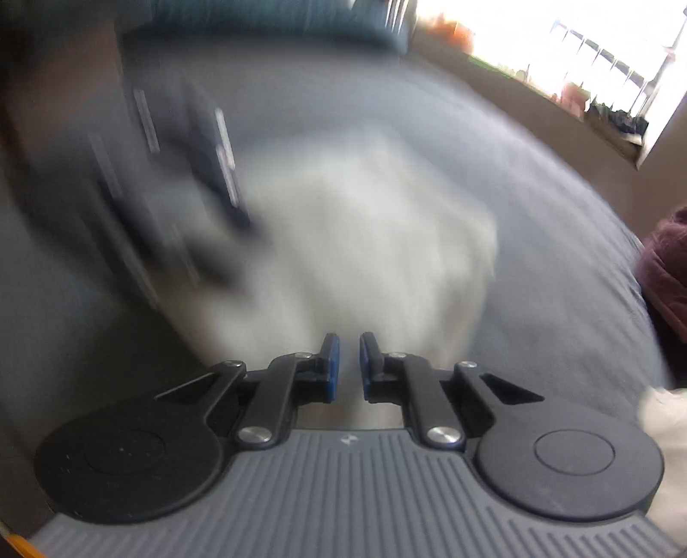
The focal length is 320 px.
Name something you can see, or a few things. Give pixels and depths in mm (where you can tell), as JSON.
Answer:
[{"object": "pale garment", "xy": [365, 240]}, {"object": "bright window", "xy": [601, 56]}, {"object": "teal pillow", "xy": [266, 16], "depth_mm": 601}]

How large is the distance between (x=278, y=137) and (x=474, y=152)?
0.33 meters

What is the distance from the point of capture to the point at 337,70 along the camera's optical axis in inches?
23.96

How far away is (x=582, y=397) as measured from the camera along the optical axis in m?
0.20

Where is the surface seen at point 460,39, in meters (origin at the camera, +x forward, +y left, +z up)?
(1.410, -0.625, 1.334)

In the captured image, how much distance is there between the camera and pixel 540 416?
0.06m

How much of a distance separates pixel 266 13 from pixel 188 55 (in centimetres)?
24.1

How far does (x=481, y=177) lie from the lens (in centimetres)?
44.0

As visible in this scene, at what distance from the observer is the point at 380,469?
5.0 cm

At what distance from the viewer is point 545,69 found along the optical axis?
1.50m

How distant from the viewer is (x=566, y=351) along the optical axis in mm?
239

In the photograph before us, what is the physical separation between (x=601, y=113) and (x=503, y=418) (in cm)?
196.6

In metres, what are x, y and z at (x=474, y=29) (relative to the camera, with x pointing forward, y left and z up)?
(1.562, -0.817, 1.611)

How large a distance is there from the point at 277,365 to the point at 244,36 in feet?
2.82

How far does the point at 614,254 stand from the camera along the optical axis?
0.43 meters

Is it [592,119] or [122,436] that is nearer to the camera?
[122,436]

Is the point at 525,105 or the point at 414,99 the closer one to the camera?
the point at 414,99

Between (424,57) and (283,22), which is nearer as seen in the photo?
(283,22)
